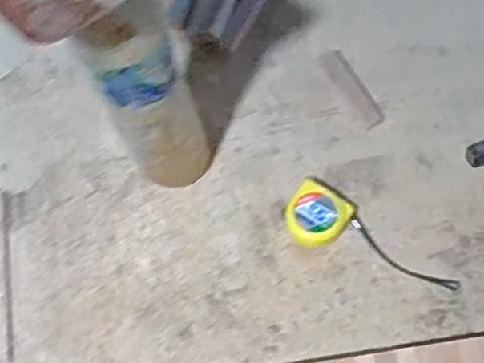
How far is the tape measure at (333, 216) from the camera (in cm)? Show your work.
Opposite edges: (306, 177), (457, 289)
Actual size ≈ 20.9 cm
Apparent size = √((457 - 306)² + (289 - 177)²) = 188 px
Focal length ≈ 560 px
Depth = focal length × actual size / apparent size = 560 × 20.9 / 188 = 62.3 cm
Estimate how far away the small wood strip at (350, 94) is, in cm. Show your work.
Opposite edges: (326, 52), (378, 125)
Actual size ≈ 11.2 cm
Apparent size = √((378 - 326)² + (125 - 52)²) = 90 px
Depth = focal length × actual size / apparent size = 560 × 11.2 / 90 = 69.7 cm
